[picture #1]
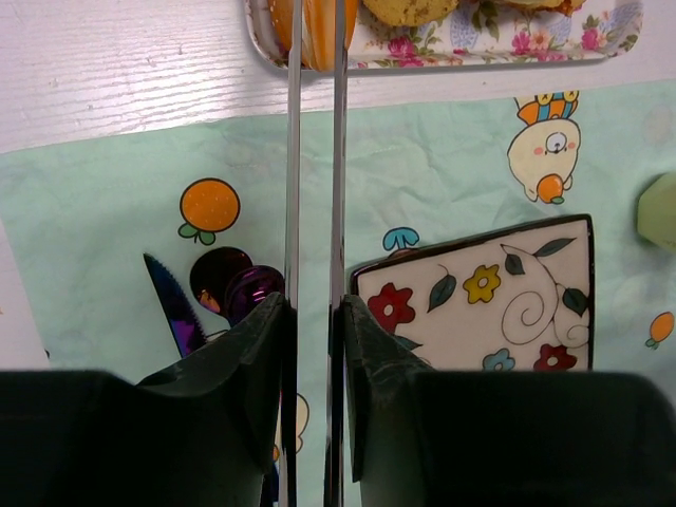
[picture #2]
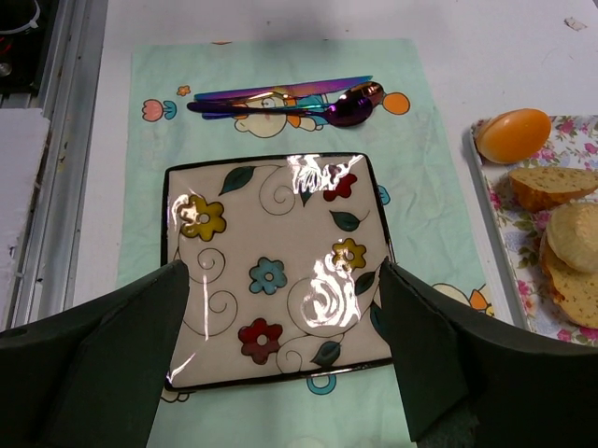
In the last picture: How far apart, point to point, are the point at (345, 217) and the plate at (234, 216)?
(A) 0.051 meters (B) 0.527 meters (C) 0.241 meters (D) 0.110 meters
D

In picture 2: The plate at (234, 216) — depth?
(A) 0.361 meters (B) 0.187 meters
A

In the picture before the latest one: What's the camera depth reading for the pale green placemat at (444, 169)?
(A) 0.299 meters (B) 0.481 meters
A

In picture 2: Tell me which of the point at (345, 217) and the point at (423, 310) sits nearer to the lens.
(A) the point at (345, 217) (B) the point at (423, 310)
B

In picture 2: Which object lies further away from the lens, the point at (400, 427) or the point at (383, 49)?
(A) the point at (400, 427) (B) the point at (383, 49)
B

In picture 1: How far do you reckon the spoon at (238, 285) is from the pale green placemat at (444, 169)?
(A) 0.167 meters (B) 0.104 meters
A

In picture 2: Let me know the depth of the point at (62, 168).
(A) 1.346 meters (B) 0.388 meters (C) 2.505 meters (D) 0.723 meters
B

